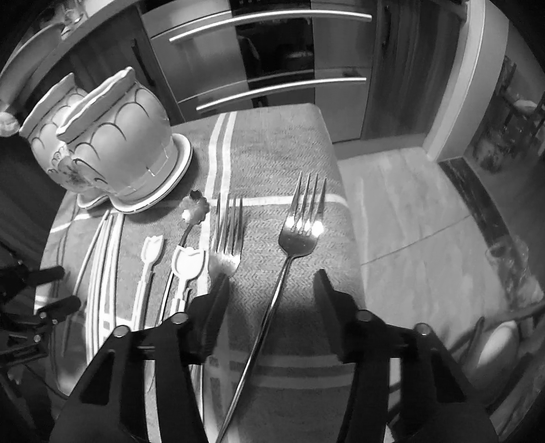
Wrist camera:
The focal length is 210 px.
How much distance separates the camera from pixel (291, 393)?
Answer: 9.8 centimetres
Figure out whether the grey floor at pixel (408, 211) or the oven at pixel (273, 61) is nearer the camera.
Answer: The oven
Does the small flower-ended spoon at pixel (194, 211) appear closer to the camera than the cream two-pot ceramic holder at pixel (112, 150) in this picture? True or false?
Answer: False
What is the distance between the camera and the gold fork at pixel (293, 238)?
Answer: 14.6 centimetres
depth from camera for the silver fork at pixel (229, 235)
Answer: 15.4 centimetres
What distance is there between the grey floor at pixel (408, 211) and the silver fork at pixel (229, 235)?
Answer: 77.1 centimetres
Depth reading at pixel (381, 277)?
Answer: 59.6 centimetres
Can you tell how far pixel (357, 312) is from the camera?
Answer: 7.9 centimetres
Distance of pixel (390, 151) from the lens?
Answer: 83.3 centimetres
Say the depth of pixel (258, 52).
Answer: 39.4 centimetres
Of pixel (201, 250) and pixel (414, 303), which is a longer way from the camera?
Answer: Pixel (414, 303)
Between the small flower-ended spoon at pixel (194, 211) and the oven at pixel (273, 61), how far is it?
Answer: 49.4 centimetres
